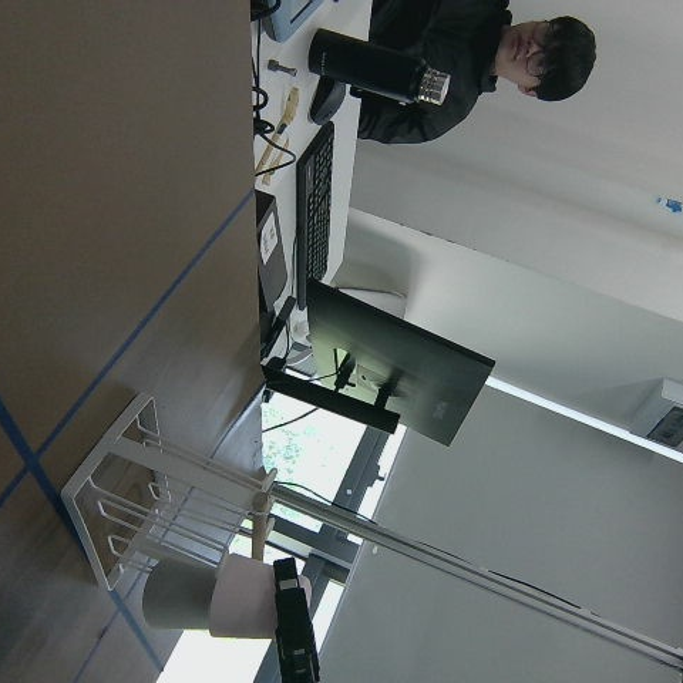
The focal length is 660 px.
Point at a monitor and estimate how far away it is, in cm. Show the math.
Position in the image: (384, 362)
Opposite edges: (310, 331), (471, 403)
Size in the image = sqrt((471 - 310)^2 + (403 - 331)^2) = 176 px
Physical size ≈ 31.0 cm
Distance from the camera = focal length * physical size / size in the image = 660 * 31.0 / 176 = 116.2 cm
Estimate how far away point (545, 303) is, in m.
2.42
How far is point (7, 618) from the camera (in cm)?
59.2
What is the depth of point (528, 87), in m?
1.69
